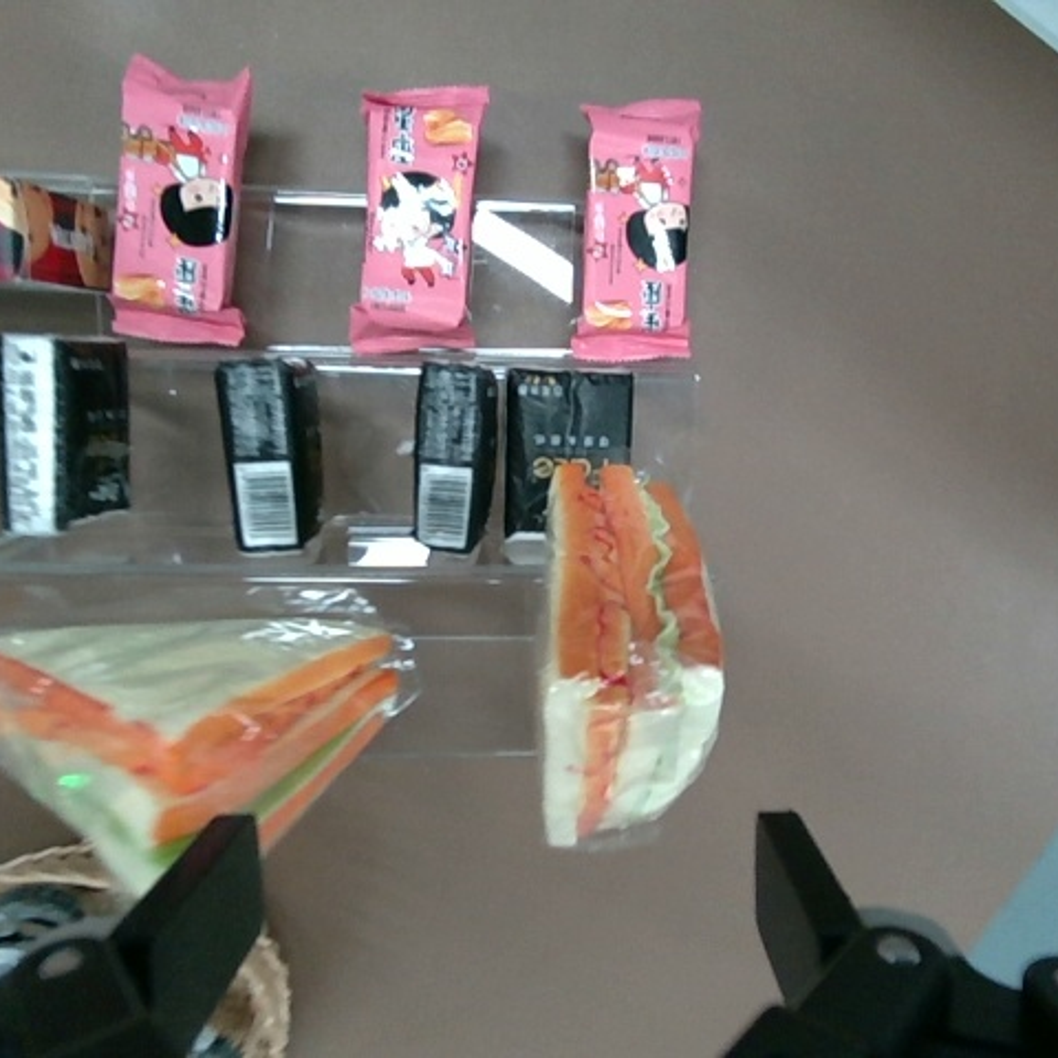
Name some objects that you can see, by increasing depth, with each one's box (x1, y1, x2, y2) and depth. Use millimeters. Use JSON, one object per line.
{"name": "wrapped sandwich", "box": [542, 463, 723, 846], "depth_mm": 233}
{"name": "black snack package", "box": [216, 359, 322, 551], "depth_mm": 316}
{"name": "black snack package", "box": [414, 364, 498, 553], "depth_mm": 322}
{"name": "black snack package", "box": [505, 368, 633, 538], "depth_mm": 350}
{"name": "pink snack package", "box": [110, 55, 251, 346], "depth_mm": 370}
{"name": "pink snack package", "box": [350, 86, 489, 353], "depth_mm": 378}
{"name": "pink snack package", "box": [571, 99, 701, 361], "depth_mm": 387}

